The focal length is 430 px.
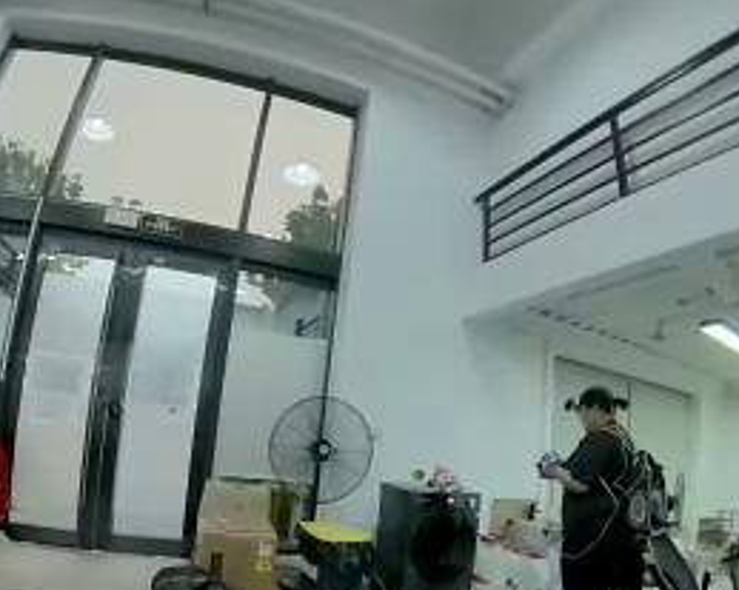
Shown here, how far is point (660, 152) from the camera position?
2.737 metres

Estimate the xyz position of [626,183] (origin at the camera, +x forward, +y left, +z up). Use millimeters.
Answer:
(2895, -1792, 839)

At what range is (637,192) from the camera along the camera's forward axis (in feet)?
8.948

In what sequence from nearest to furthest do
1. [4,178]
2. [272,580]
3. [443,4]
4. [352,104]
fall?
[272,580], [4,178], [443,4], [352,104]

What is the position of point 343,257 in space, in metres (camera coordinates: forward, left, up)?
(3.822, 0.221, 0.329)

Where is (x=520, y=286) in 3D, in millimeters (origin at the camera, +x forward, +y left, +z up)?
(3527, -1238, 95)

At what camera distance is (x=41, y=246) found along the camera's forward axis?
9.510 feet

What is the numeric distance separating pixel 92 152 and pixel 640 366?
6313mm

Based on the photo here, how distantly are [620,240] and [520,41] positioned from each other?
95.60 inches

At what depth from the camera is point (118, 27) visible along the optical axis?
11.008 feet

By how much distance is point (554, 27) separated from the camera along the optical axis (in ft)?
12.439

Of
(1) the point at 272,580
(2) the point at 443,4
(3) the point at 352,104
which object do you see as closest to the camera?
(1) the point at 272,580

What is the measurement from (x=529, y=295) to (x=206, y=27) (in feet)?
12.125

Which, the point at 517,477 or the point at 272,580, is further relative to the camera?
the point at 517,477

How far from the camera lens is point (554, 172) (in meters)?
3.623

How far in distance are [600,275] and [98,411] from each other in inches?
147.11

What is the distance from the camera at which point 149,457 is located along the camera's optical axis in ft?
9.179

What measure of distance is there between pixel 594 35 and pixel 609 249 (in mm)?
2183

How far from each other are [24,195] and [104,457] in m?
2.229

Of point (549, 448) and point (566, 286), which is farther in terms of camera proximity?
point (549, 448)

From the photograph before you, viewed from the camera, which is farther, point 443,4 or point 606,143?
point 443,4

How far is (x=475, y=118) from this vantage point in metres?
4.752

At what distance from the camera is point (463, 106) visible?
473.8 cm
